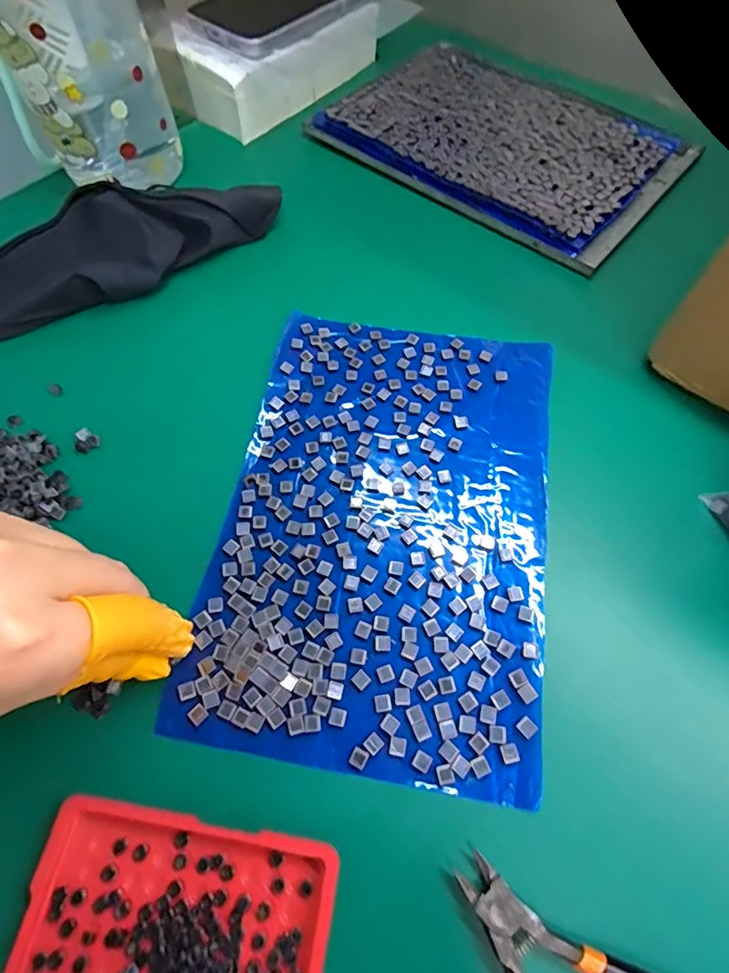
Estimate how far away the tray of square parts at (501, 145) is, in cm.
37.2
